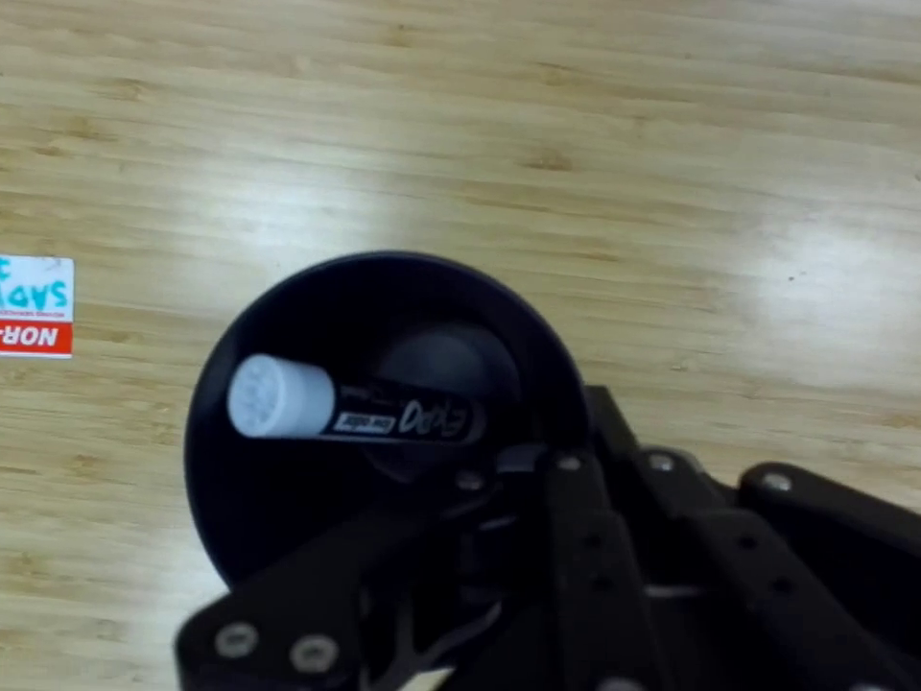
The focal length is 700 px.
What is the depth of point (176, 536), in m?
0.27
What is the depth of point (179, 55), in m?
0.26
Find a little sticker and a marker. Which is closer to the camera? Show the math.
Little sticker: at (4, 294), depth ≈ 26.4 cm
Marker: at (409, 409), depth ≈ 19.6 cm
Compare the depths: 19.6 < 26.4
Answer: marker
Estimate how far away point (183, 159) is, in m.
0.26
